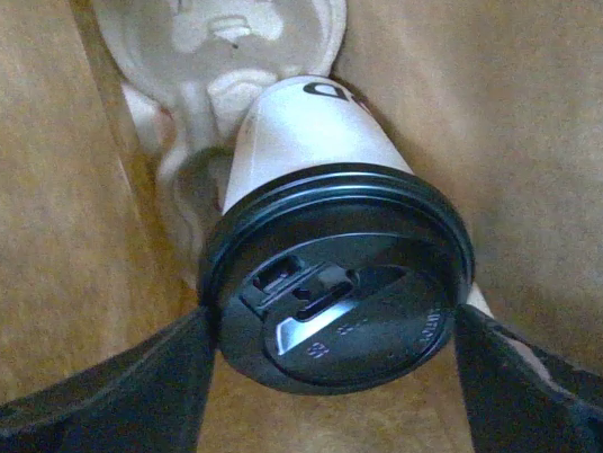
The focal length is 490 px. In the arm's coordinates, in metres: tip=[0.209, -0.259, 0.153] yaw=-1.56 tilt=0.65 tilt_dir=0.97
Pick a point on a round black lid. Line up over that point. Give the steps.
Round black lid: at (336, 269)
Spot straight below the gripper: (333, 314)
Error right in the image ≈ 0.004 m
Error up in the image ≈ 0.019 m
Image right, in the arm's axes = (cos(yaw), sin(yaw)) = (cos(-1.56), sin(-1.56)) = (0.011, -1.000)
Image up, in the arm's axes = (-sin(yaw), cos(yaw)) = (1.000, 0.011)
Move = error right · image right + error up · image up = 0.004 · (0.011, -1.000) + 0.019 · (1.000, 0.011) = (0.019, -0.004) m
Goal = tip + move = (0.209, -0.259) + (0.019, -0.004) = (0.228, -0.263) m
Length of the move = √(0.019² + (-0.004)²) = 0.019 m
Lined up before moving (within 0.02 m)? 0.019 < 0.02, so yes
